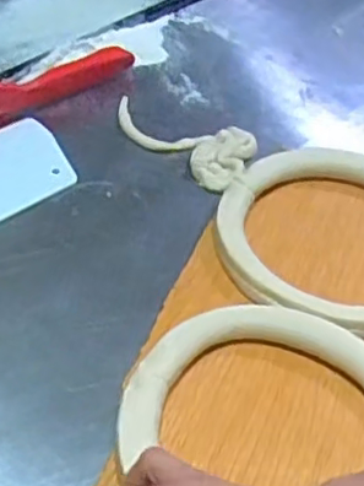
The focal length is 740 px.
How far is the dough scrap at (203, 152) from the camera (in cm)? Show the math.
Opposite edges: (117, 113), (256, 154)
Actual size ≈ 13.0 cm
Size in pixels = √((256 − 117)² + (154 − 113)²) = 145 px
Distance = focal length × actual size ÷ size in pixels = 740 × 13.0 ÷ 145 = 66.3 cm
